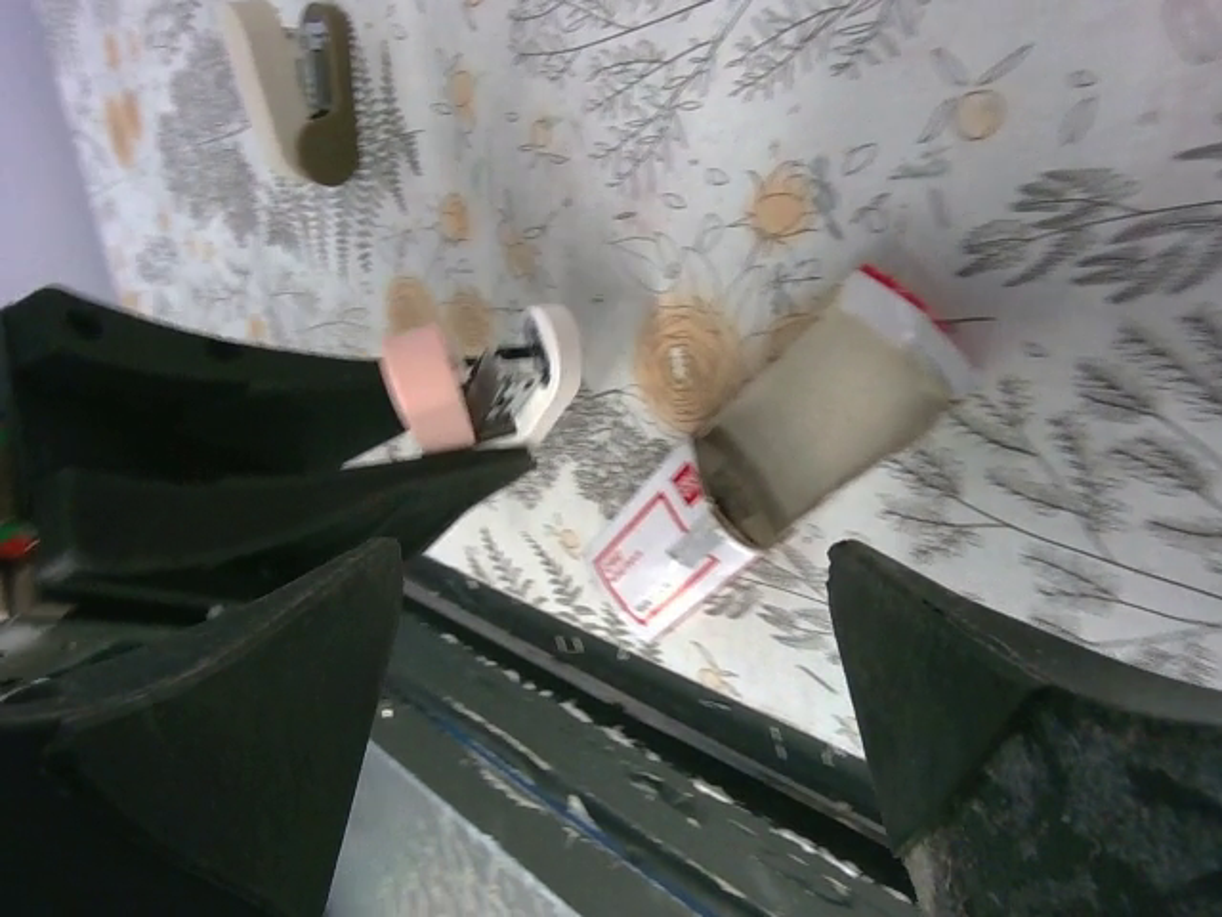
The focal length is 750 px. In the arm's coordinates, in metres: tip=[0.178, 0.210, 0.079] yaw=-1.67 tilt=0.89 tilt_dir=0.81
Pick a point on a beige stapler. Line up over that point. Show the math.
Beige stapler: at (291, 71)
Spot straight below the gripper: (807, 466)
Offset right in the image ~ -0.219 m
Offset up in the image ~ 0.110 m
Image right, in the arm's axes = (cos(yaw), sin(yaw)) = (cos(-1.67), sin(-1.67)) = (-0.099, -0.995)
Image up, in the arm's axes = (-sin(yaw), cos(yaw)) = (0.995, -0.099)
Move = offset right * image right + offset up * image up = -0.219 * (-0.099, -0.995) + 0.110 * (0.995, -0.099) = (0.131, 0.207) m
Goal = tip + move = (0.178, 0.210) + (0.131, 0.207) = (0.309, 0.417) m
Length of the move = sqrt(0.131**2 + 0.207**2) = 0.245 m
Already lined up (within 0.02 m)? 0.245 >= 0.02, so no
